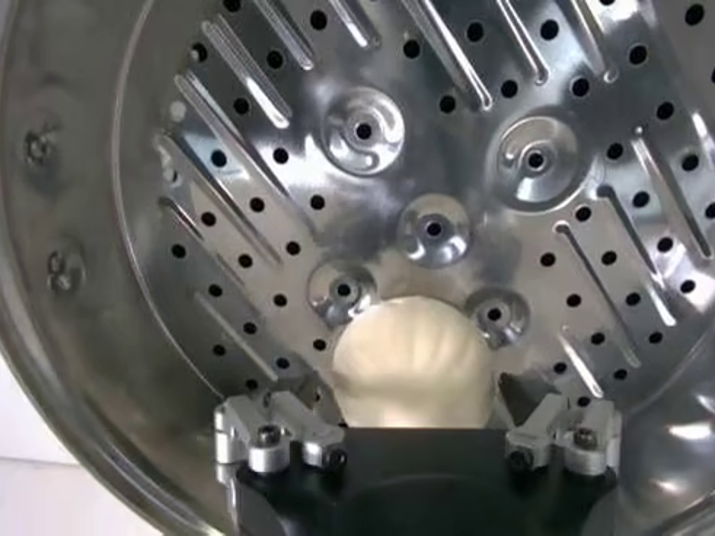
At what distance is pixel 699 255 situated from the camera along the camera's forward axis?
20.2 centimetres

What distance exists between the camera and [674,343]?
0.695 feet

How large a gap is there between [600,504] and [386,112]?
6.21 inches

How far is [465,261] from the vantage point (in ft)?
0.713

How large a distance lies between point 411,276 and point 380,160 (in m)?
0.055

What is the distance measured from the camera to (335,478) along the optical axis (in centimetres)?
14.5

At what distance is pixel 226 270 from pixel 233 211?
0.094ft

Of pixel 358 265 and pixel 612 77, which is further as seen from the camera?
pixel 358 265

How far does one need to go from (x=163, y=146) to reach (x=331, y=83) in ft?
0.248

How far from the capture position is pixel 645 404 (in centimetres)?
22.1

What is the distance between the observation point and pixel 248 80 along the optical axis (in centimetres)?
19.7

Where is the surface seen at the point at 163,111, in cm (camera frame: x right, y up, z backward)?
(-7.9, 6.4, -20.0)

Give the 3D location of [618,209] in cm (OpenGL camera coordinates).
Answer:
(11.4, 2.6, -20.1)

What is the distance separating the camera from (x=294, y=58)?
19.2 cm

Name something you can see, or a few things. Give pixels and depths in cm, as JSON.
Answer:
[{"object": "perforated floor", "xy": [573, 219], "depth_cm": 20.5}]

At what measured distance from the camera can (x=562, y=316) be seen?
0.222 metres
